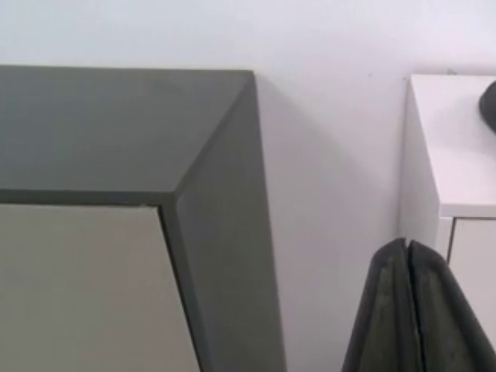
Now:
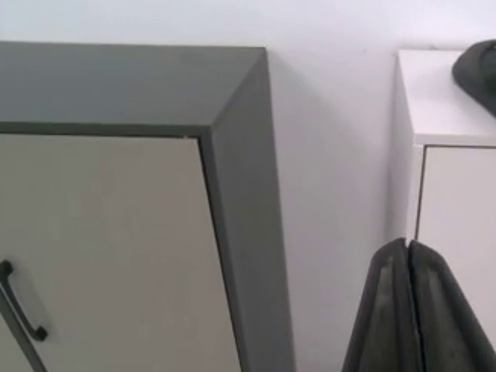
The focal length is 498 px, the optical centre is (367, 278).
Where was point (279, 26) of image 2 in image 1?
[271, 46]
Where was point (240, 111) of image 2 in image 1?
[219, 157]
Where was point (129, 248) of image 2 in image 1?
[81, 332]
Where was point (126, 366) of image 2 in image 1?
out of view
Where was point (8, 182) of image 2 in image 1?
out of view
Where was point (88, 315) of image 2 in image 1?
out of view
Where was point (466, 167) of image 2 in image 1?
out of view
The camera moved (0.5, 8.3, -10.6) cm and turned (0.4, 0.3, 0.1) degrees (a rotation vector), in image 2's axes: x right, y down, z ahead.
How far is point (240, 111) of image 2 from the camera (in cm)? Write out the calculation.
Match in image 1: (219, 157)
Lens distortion: small
Corrected for the turn = (219, 157) rotated by (-0.4, -0.3, -0.1) degrees = (216, 161)
Parallax in y = 161 - 111 = 50 px
Pixels from centre = 161 - 278 = -117 px
Depth = (focal length * move down - pixels from centre * move ahead) / parallax = (498 * 8.3 - (-117) * (-10.6)) / 50 = (4133.4 - 1240.2) / 50 = 2893.2 / 50 = 57.9 cm
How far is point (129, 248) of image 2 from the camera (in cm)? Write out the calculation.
Match in image 1: (81, 332)
Lens distortion: small
Corrected for the turn = (81, 332) rotated by (-0.4, -0.3, -0.1) degrees = (77, 336)
Parallax in y = 336 - 248 = 88 px
Pixels from centre = 336 - 278 = 58 px
Depth = (focal length * move down - pixels from centre * move ahead) / parallax = (498 * 8.3 - 58 * (-10.6)) / 88 = (4133.4 - (-614.8)) / 88 = 4748.2 / 88 = 54.0 cm
